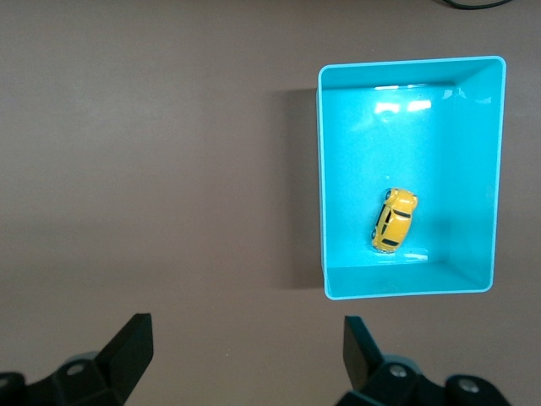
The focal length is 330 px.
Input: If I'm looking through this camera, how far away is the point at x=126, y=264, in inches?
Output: 22.4 inches.
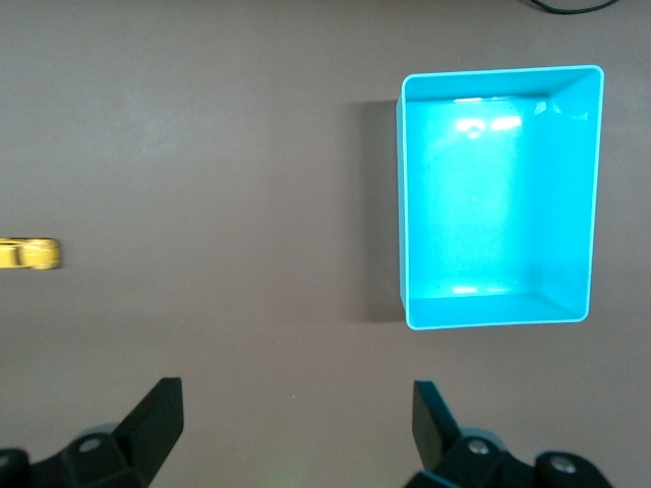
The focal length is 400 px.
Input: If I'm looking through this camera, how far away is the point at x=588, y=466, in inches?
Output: 3.7 inches.
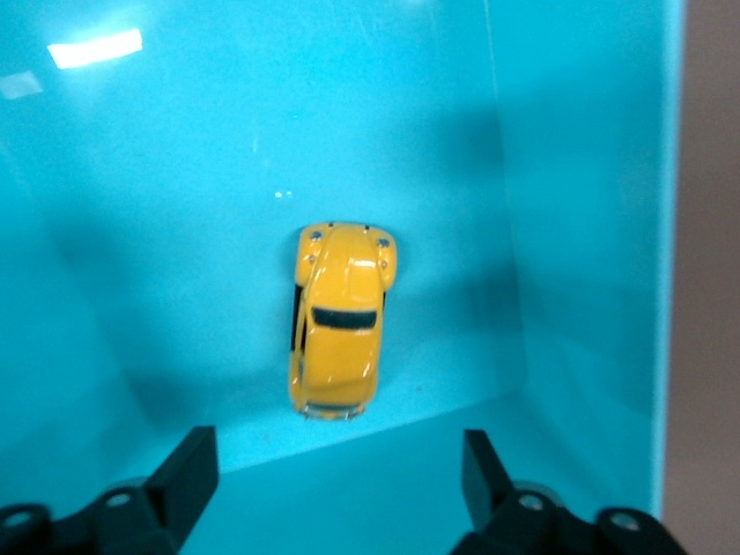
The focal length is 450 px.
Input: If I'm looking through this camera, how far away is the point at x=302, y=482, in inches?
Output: 10.2 inches.
